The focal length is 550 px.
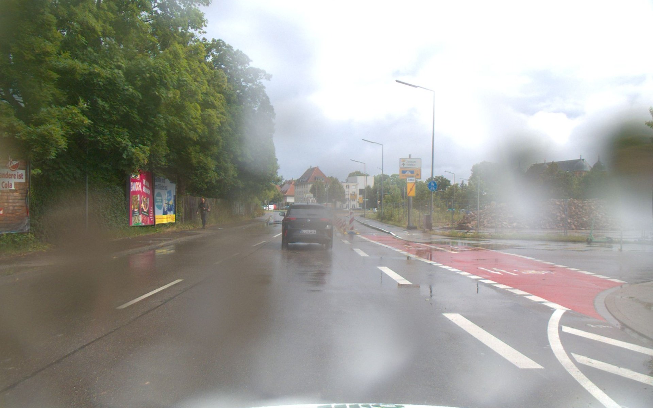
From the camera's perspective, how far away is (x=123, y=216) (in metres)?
24.0

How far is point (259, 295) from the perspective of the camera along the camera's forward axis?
29.9 ft

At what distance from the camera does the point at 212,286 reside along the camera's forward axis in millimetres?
9983

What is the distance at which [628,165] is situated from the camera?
2714cm

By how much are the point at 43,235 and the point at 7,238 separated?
1524 millimetres

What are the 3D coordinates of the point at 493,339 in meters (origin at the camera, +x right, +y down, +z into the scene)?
(1.91, 1.56, 6.49)

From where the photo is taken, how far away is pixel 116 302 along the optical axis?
28.2ft

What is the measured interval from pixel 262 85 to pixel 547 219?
26.4 metres

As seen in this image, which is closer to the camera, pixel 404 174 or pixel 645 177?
pixel 645 177

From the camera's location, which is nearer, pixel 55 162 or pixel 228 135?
pixel 55 162

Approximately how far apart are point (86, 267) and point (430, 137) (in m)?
29.5

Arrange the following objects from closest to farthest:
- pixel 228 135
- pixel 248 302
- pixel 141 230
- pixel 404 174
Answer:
pixel 248 302 → pixel 141 230 → pixel 228 135 → pixel 404 174

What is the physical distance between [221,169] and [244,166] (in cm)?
1350

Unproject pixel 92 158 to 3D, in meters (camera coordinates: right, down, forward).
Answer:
(-7.45, -1.24, 17.10)

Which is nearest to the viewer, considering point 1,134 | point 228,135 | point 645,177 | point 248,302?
point 248,302

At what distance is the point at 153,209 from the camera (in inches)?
1113

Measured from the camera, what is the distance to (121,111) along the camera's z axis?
1657cm

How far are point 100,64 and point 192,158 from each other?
11.2 meters

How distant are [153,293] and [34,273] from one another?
13.8 feet

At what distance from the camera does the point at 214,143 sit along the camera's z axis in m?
28.7

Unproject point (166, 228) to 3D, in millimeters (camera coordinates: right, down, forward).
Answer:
(-8866, 1443, 29363)

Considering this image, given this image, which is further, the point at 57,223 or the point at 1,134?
the point at 57,223

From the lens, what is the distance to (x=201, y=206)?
111 feet
